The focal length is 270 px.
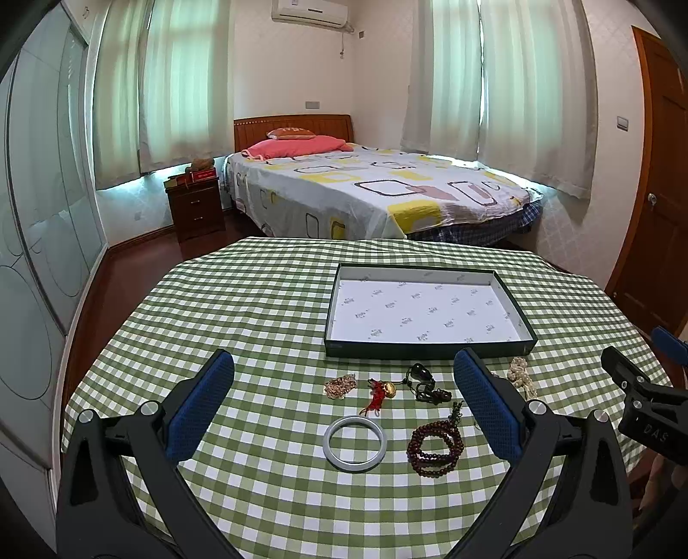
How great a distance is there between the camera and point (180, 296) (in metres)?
0.479

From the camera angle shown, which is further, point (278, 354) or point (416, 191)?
point (416, 191)

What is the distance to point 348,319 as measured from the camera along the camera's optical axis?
1.408 feet

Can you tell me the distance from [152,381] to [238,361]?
146 mm

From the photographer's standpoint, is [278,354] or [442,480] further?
[278,354]

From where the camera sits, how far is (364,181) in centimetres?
101.4

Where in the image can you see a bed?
(370, 189)

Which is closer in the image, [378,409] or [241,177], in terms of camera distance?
[378,409]

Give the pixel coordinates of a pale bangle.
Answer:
(356, 424)

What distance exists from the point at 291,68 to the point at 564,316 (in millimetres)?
2985

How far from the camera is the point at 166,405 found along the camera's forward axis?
66 mm

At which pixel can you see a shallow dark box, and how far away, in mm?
(430, 346), 336 mm

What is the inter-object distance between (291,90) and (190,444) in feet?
9.789

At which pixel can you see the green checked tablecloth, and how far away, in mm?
(258,310), 448 mm

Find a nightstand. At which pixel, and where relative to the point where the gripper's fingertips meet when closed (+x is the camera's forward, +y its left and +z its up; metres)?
[196,204], offset (1.744, 1.217, 0.632)

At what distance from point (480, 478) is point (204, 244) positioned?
2168 millimetres

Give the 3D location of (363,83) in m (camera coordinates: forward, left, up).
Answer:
(2.348, -0.213, 2.146)

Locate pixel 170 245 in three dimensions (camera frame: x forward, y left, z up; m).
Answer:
(1.883, 1.468, 0.270)

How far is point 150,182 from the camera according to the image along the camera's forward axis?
5.902ft

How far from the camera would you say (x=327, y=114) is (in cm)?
255.8

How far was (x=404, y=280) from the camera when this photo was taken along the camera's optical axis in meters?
0.523

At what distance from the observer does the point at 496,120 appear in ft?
4.602
